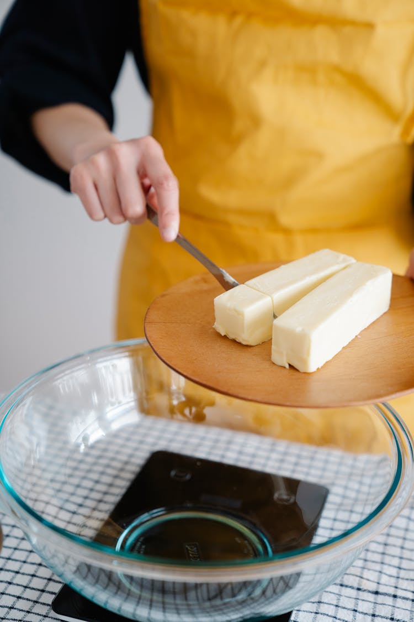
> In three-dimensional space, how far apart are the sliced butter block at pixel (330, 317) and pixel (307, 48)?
about 26.8 cm
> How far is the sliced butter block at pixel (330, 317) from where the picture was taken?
about 65.4 cm
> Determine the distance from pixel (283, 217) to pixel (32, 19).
about 29.7 cm
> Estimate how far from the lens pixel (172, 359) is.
about 63.7 cm
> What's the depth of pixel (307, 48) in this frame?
about 80.8 cm
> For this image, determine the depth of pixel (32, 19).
about 91.0 cm
